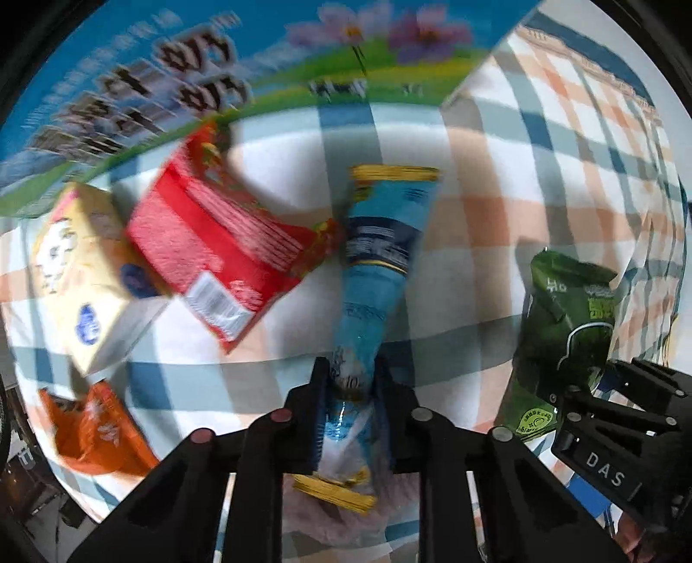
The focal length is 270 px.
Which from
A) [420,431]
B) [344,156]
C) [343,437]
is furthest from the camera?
[344,156]

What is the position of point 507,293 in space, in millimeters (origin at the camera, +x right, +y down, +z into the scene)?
(102, 0, 146)

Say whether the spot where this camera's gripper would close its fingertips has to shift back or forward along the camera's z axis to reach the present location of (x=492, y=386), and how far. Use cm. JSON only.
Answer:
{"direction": "forward", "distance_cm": 2.5}

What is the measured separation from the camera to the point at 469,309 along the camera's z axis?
0.145 metres

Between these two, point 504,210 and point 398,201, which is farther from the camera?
point 504,210

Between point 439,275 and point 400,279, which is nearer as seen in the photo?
point 400,279

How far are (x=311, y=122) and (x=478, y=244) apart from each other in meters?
0.116

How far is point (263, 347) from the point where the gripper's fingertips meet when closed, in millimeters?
46

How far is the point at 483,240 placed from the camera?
5.47 inches

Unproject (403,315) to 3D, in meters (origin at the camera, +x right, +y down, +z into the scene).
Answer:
(0.031, 0.012, 0.141)

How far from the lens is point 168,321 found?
0.433 feet

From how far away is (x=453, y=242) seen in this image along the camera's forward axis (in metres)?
0.138

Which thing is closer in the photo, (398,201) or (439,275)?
(398,201)

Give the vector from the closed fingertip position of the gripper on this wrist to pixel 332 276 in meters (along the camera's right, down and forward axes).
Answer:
(-0.006, -0.043, 0.009)

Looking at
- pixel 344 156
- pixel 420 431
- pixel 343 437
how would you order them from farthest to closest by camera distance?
pixel 344 156 → pixel 343 437 → pixel 420 431

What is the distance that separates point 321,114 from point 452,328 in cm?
14.2

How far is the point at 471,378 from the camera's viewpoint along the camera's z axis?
0.499 ft

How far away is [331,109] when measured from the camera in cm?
12.2

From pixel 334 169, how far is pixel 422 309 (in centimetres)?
8.8

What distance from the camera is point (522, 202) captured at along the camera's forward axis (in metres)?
0.138

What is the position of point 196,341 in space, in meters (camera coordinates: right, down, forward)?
(-0.086, 0.028, 0.135)

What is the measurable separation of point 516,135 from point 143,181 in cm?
24.6

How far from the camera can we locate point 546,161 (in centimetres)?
13.5

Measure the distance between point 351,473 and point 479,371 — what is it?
0.337 ft

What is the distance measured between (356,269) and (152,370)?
143 mm

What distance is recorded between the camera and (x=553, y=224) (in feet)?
0.465

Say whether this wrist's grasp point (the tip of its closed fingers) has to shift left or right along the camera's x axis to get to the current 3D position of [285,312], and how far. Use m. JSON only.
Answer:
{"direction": "left", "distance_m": 0.032}
